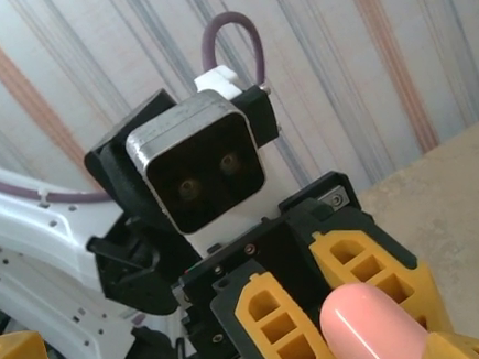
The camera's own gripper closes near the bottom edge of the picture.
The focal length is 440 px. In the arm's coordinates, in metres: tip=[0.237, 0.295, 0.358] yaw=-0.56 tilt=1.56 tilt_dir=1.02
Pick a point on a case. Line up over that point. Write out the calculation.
Case: pixel (376, 347)
Going straight down, the gripper lands: below the picture
Offset right in the picture ≈ 0.025 m
Offset up in the picture ≈ 0.015 m
Picture right, in the arm's axes = (cos(yaw), sin(yaw)) = (cos(-0.56), sin(-0.56)) = (0.847, -0.531)
Picture up, in the arm's axes = (-sin(yaw), cos(yaw)) = (0.531, 0.847)
Move = offset right × picture right + offset up × picture up = 0.025 × (0.847, -0.531) + 0.015 × (0.531, 0.847) = (0.029, -0.001) m
New position = tip + move = (0.237, 0.295) + (0.029, -0.001) = (0.266, 0.294) m
Length of the move = √(0.029² + (-0.001)²) = 0.029 m
Lined up before moving (within 0.02 m)? 0.029 ≥ 0.02, so no
